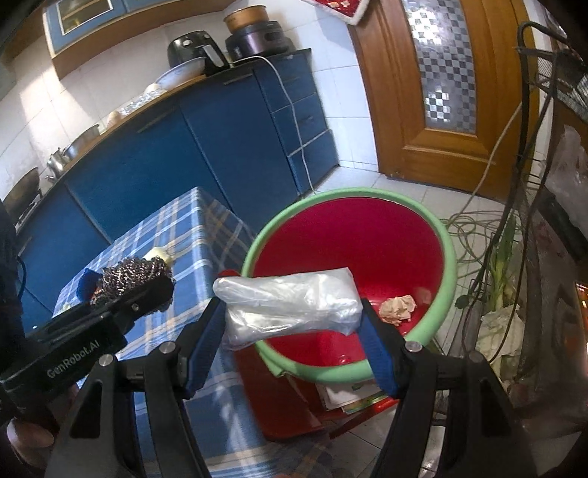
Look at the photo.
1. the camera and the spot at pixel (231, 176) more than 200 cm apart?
no
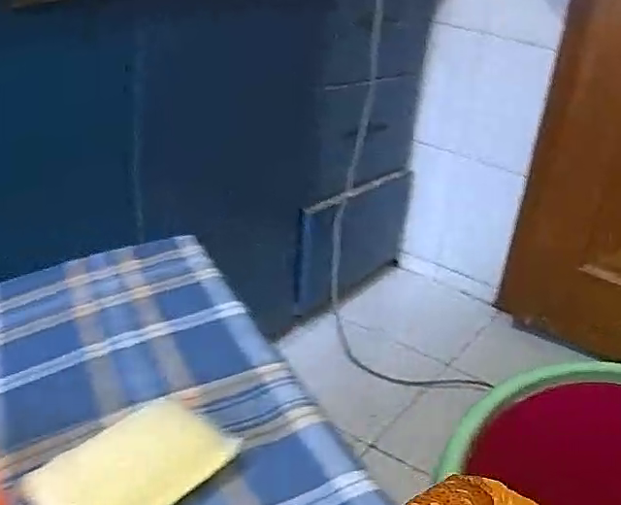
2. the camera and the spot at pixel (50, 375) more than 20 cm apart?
yes
